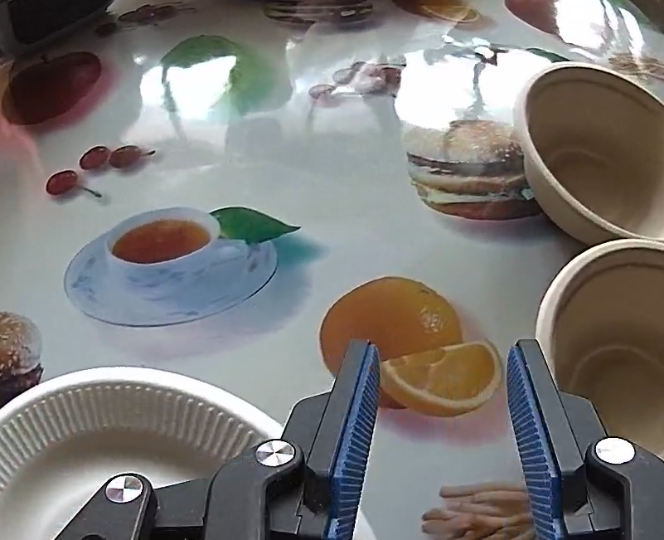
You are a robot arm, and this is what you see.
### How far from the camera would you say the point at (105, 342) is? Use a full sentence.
The range from the camera to the point at (105, 342) is 21.8 centimetres.

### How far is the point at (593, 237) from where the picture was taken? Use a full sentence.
The camera is separated from the point at (593, 237) by 22.2 centimetres.

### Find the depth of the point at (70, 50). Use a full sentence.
The camera is separated from the point at (70, 50) by 33.9 centimetres.

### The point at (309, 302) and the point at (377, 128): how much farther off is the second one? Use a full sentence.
Subtracting the depth of the point at (309, 302) from that of the point at (377, 128) gives 6.7 centimetres.

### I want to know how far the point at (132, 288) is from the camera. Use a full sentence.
The camera's distance to the point at (132, 288) comes out to 23.4 centimetres.

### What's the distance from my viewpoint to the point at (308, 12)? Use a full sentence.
Looking through the camera, the point at (308, 12) is about 37.7 centimetres away.

